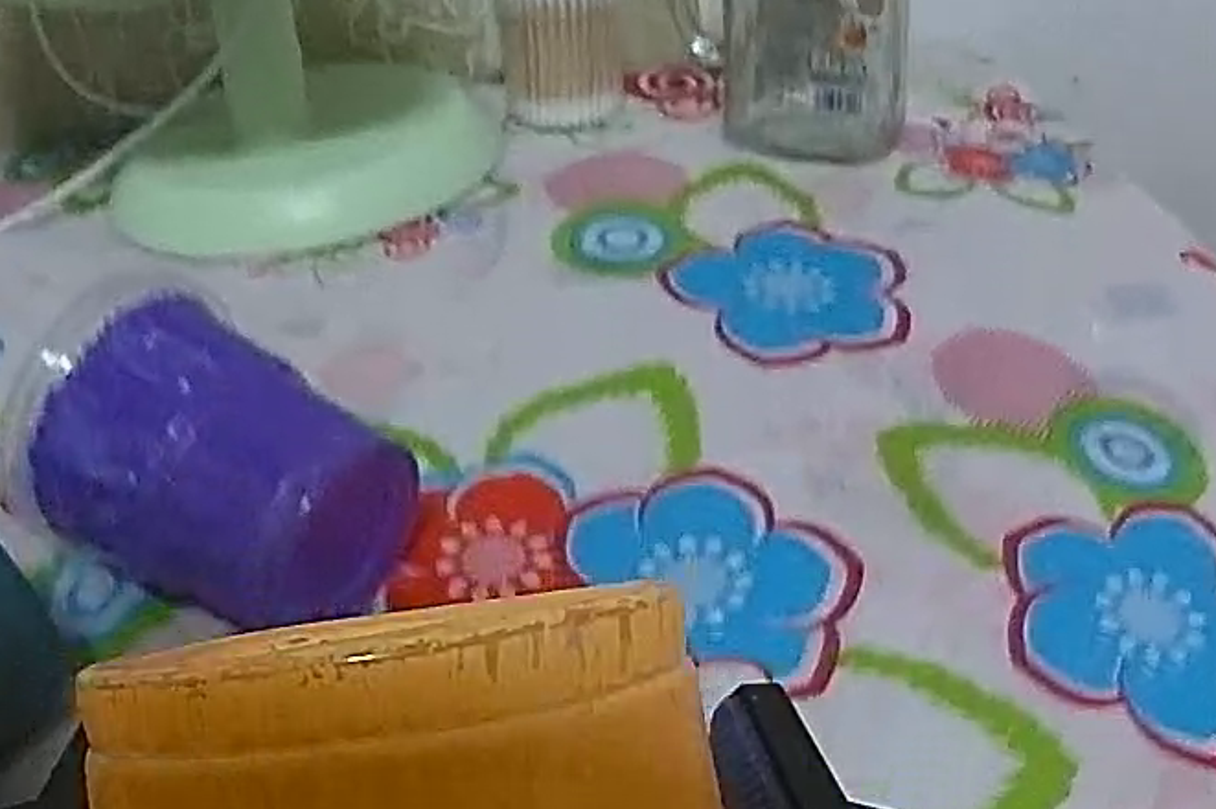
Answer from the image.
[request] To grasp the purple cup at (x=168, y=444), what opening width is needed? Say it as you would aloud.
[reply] Sixty-one millimetres.
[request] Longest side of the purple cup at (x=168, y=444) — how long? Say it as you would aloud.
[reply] Ninety-seven millimetres.
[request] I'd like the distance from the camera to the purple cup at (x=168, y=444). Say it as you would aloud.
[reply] Two hundred forty-four millimetres.
